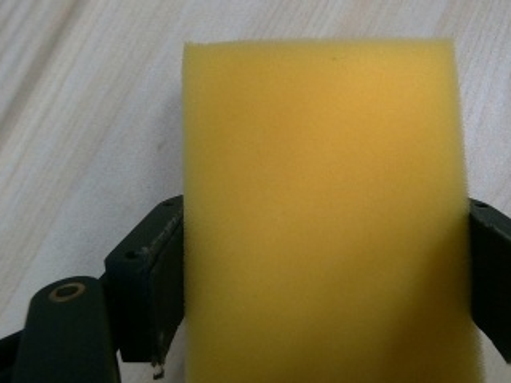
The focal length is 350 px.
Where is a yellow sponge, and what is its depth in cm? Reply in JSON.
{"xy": [328, 299], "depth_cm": 7.5}
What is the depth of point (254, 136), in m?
0.077
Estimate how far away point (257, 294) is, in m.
0.075
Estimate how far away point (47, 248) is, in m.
0.110
